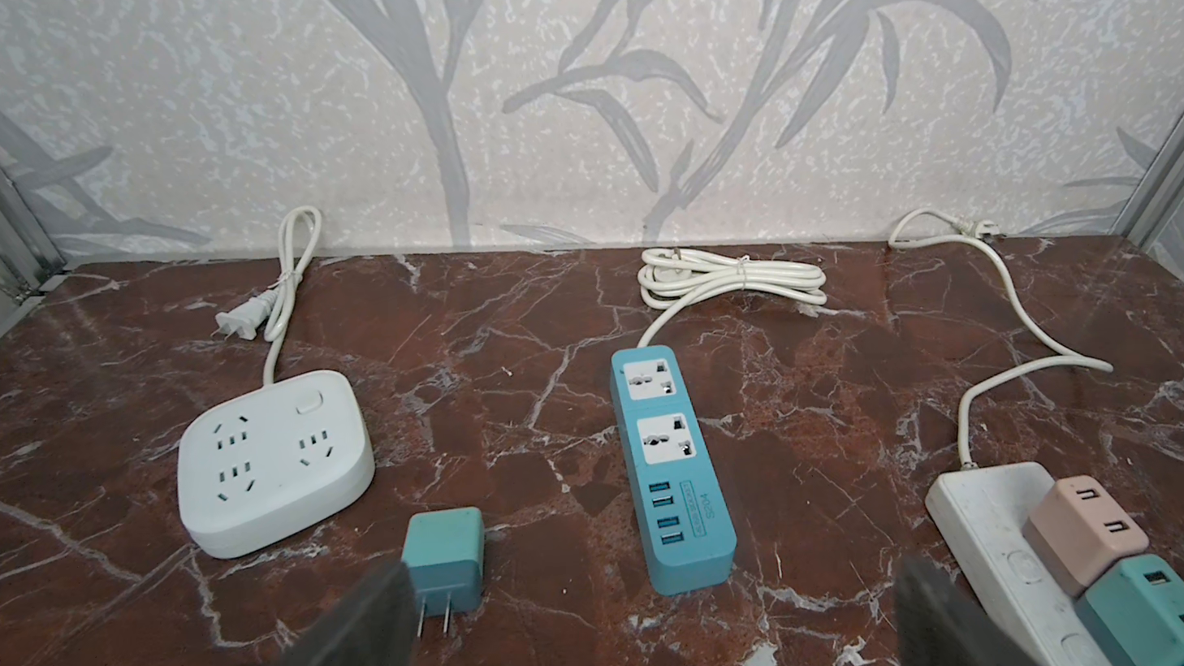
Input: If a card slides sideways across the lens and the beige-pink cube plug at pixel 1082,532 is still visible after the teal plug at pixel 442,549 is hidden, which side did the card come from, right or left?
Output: left
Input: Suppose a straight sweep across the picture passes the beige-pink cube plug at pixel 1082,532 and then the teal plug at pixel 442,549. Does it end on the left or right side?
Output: left
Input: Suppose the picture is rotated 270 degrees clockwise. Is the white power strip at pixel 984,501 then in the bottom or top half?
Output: top
